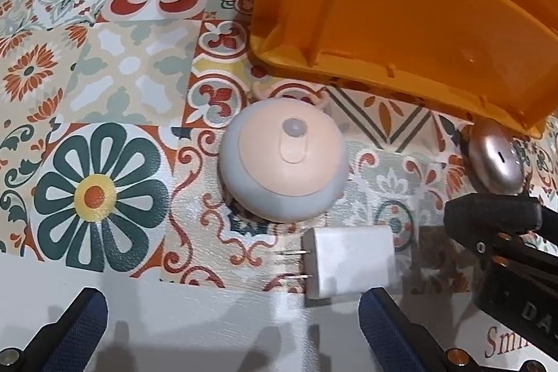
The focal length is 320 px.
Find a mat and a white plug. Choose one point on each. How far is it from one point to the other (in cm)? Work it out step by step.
Mat: pixel (30, 83), depth ≈ 20.1 cm
White plug: pixel (351, 265), depth ≈ 15.1 cm
Difference across the image ≈ 25.2 cm
Depth difference = 20.1 - 15.1 = 5.0 cm
Straight-line distance = sqrt(difference across the image^2 + depth difference^2) = sqrt(25.2^2 + 5.0^2) = 25.7 cm
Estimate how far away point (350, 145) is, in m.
0.194
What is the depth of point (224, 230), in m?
0.177
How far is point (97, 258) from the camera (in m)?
0.169
